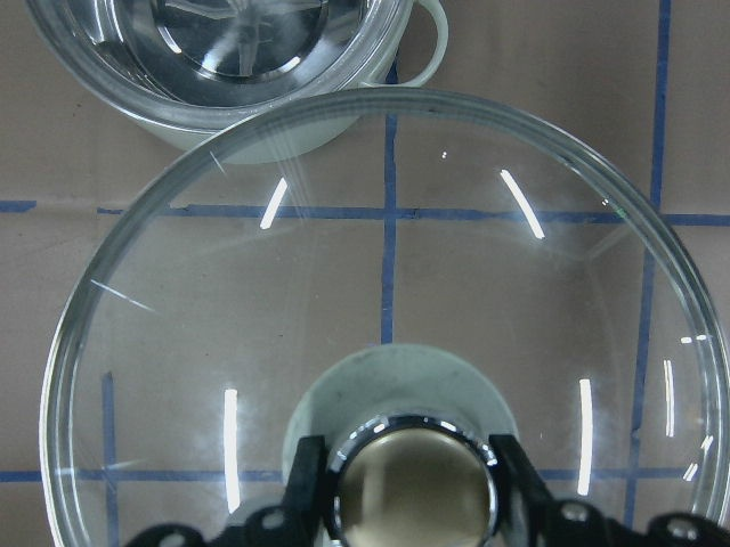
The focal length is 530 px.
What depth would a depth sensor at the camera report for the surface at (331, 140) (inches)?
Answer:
17.9
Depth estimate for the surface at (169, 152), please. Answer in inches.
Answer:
17.9
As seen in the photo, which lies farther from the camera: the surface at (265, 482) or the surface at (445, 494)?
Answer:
surface at (265, 482)
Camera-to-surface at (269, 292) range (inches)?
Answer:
18.5
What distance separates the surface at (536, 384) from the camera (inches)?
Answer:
19.2
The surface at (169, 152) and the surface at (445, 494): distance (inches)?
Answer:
16.0
